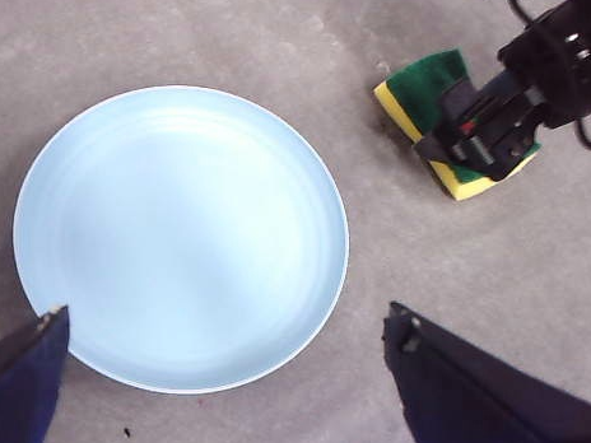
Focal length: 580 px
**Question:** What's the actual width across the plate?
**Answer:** Approx. 20.1 cm.

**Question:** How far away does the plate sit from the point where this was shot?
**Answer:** Approx. 37.0 cm.

